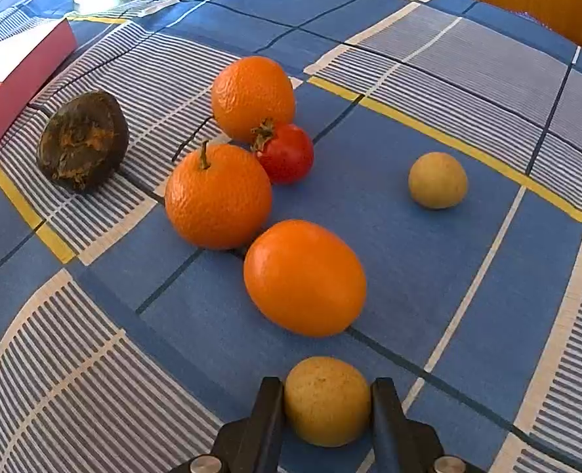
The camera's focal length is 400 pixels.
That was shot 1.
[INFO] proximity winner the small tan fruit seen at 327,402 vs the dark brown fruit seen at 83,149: The small tan fruit.
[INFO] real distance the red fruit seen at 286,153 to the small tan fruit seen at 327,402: 96mm.
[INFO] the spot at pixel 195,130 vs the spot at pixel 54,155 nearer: The spot at pixel 54,155.
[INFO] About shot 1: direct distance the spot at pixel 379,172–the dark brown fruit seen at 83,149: 135mm.
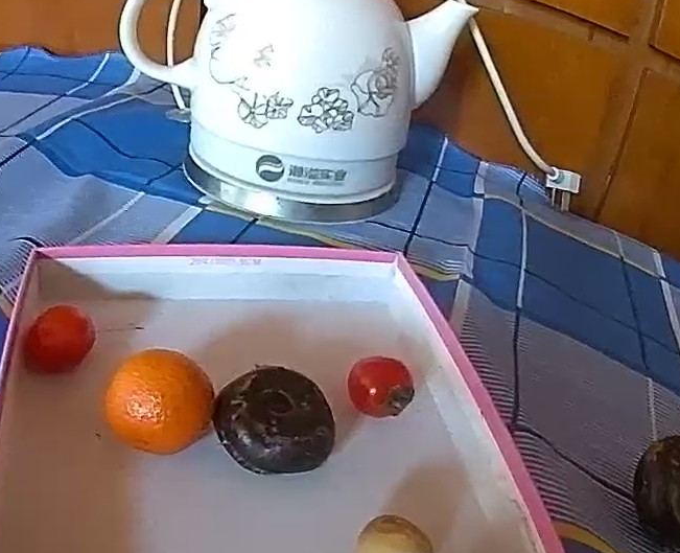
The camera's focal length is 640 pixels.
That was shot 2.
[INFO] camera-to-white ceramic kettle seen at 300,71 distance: 367mm.
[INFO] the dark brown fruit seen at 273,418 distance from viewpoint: 226mm.
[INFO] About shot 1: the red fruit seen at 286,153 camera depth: 158mm.
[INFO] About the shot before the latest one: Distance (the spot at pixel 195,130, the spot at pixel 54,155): 71mm.
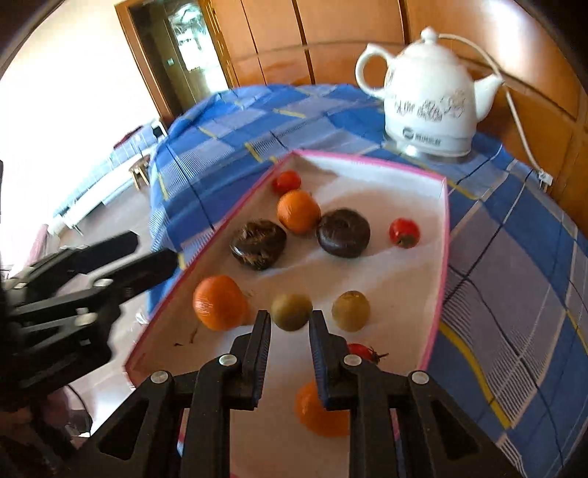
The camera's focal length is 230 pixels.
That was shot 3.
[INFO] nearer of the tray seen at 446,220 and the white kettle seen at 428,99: The tray.
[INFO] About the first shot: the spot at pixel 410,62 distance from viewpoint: 224mm.
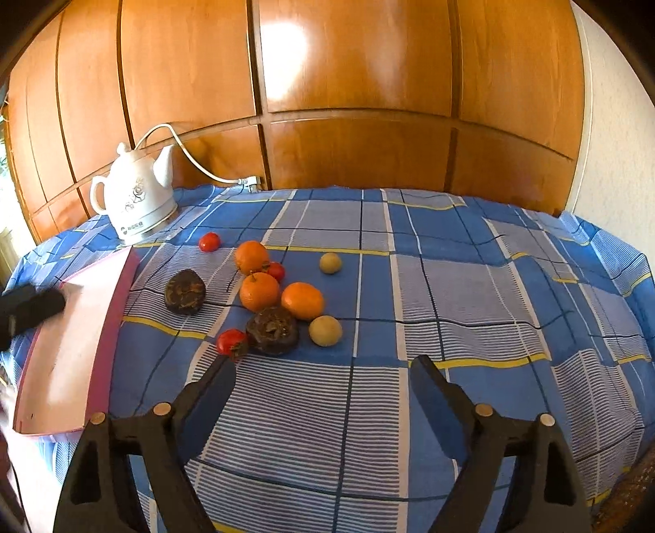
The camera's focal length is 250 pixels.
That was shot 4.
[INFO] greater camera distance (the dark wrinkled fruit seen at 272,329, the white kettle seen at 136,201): The white kettle.
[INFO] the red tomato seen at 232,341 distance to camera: 192mm.
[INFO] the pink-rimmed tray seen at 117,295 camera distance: 234mm.
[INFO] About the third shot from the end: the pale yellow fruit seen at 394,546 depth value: 191mm.
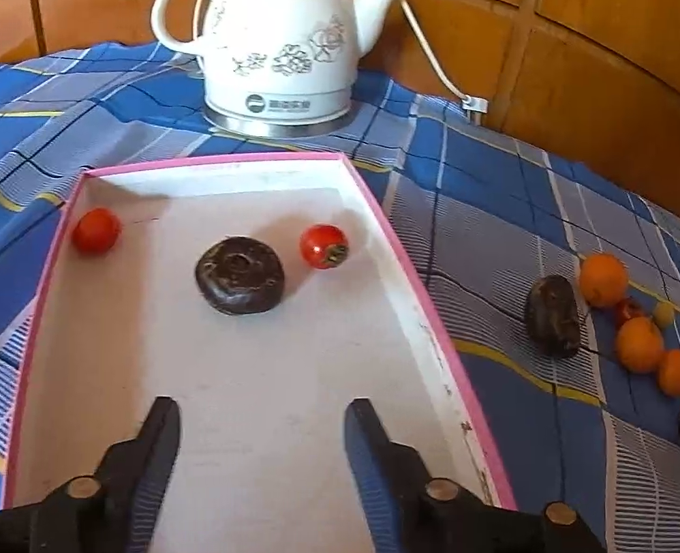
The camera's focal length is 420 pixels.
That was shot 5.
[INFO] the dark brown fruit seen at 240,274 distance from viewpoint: 202mm.
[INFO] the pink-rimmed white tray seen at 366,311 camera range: 228mm.
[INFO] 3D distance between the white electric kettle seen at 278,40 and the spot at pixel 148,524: 341mm.
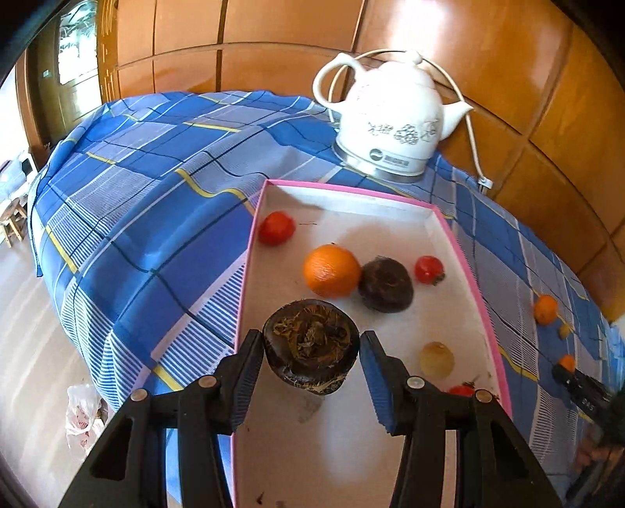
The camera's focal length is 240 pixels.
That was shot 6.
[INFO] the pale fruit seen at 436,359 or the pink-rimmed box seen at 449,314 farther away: The pink-rimmed box.
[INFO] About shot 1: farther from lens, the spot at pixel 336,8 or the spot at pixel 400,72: The spot at pixel 336,8.
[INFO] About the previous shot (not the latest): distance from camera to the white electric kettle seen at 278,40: 304mm.
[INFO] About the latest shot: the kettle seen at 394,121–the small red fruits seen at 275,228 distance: 208mm.
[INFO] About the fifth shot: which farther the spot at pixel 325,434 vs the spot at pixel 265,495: The spot at pixel 325,434.
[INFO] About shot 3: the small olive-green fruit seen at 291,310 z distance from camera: 114mm.
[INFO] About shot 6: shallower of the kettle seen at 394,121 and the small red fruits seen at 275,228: The small red fruits.
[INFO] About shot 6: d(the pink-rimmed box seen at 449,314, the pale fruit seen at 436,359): 65mm.
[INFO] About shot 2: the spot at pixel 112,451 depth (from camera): 223mm.
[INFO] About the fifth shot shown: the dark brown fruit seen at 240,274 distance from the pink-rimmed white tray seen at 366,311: 71mm.
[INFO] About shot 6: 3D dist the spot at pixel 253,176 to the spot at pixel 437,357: 242mm.
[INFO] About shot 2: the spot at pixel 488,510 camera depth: 238mm.
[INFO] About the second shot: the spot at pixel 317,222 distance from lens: 414mm.
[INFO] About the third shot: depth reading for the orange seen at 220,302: 144mm.
